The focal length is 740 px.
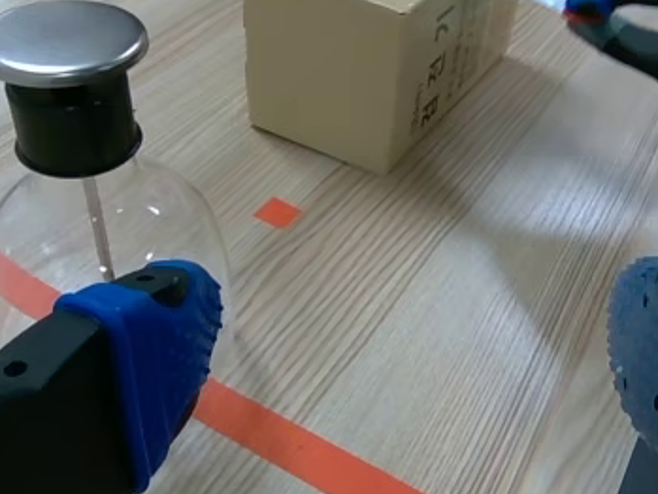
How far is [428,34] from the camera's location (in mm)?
387

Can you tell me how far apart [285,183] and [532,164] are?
14.7 cm

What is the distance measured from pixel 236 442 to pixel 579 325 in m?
0.168

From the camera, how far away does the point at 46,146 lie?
229mm

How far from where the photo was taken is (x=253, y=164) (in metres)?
0.429

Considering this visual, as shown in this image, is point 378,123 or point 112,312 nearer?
point 112,312

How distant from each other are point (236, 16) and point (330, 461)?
0.377m

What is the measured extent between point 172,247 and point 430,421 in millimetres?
129

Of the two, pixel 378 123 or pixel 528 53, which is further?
pixel 528 53

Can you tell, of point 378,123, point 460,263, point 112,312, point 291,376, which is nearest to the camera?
point 112,312

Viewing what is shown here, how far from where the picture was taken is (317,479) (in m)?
0.286

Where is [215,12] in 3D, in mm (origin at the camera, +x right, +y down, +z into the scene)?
(-85, -176, 563)

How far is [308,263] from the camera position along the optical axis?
372 millimetres

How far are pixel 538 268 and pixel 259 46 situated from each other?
0.647 ft

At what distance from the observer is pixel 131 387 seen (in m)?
0.103

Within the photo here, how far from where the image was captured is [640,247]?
0.386 m

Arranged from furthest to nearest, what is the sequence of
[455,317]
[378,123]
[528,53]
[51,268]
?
[528,53] → [378,123] → [455,317] → [51,268]

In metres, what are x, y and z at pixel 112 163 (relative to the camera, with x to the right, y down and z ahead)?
(-0.069, -0.027, 0.240)

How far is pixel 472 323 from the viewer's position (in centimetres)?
34.6

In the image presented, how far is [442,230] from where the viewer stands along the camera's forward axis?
0.392 metres

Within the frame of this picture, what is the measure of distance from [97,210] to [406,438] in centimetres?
15.1

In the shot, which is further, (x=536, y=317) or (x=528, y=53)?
(x=528, y=53)

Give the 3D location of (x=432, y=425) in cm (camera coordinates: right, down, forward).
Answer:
(4.3, 7.4, 30.5)
